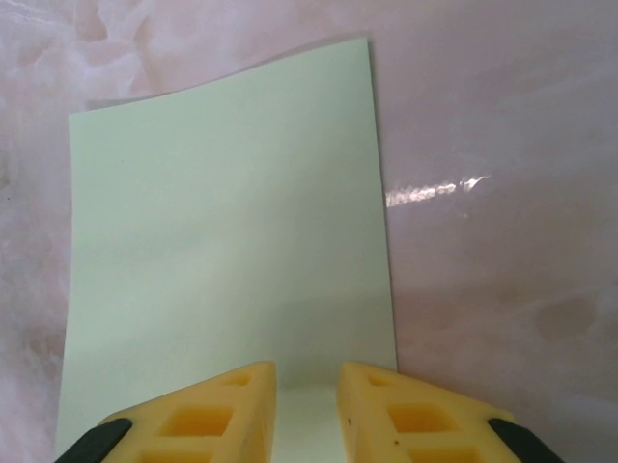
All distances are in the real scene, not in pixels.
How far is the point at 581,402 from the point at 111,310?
0.445 ft

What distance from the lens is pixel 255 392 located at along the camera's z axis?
7.3 centimetres

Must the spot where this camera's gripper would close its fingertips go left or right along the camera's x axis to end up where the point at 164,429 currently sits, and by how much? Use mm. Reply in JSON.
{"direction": "left", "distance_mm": 25}

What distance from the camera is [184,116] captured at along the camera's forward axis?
0.098 meters

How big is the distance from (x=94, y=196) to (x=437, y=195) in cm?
10.9

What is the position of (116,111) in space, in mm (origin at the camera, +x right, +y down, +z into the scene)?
(-56, -36, 110)

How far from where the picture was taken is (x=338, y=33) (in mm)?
74

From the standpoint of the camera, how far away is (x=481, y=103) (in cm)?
6.5

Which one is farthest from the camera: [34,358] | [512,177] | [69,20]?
[34,358]

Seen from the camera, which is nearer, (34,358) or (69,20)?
(69,20)

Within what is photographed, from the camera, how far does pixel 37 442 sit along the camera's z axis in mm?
194

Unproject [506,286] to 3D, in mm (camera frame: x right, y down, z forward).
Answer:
(36, 9, 69)

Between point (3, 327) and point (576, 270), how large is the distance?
232 millimetres

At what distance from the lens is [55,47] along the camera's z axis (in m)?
0.118

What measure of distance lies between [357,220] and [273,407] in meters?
0.048

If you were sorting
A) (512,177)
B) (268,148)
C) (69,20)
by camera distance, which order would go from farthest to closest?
(69,20) > (268,148) > (512,177)

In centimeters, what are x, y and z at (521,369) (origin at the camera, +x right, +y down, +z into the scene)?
(4.0, 2.5, 7.1)

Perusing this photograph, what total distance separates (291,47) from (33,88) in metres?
0.103

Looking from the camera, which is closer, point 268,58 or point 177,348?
point 268,58

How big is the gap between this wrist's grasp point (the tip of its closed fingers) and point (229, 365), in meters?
0.029

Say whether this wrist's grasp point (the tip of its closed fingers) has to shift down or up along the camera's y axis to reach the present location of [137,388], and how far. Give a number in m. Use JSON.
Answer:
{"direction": "down", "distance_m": 0.020}

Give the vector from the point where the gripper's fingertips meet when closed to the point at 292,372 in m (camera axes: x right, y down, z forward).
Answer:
(-0.005, 0.000, 0.005)

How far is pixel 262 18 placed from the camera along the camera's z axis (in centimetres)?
8.2

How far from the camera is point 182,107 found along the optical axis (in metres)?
0.098

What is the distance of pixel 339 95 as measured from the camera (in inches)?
3.03

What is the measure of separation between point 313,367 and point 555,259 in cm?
5.9
